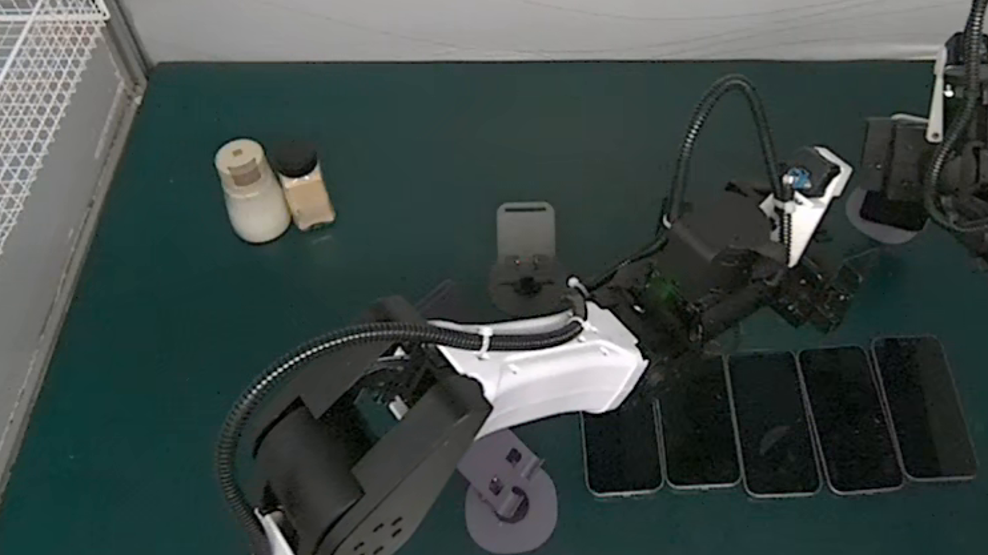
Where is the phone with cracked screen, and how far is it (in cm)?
(843, 389), 95.3 cm
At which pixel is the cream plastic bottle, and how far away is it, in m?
(258, 210), 1.053 m
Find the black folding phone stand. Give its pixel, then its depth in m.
(689, 237), 0.685 m
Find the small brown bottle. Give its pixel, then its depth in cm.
(301, 175), 101.6 cm
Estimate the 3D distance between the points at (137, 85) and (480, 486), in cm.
74.6
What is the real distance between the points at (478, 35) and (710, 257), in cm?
62.1
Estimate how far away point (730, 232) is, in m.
0.693
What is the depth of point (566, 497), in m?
0.887
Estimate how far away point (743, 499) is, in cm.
88.6
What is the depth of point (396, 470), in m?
0.529
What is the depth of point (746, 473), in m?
0.895
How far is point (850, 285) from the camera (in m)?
0.775
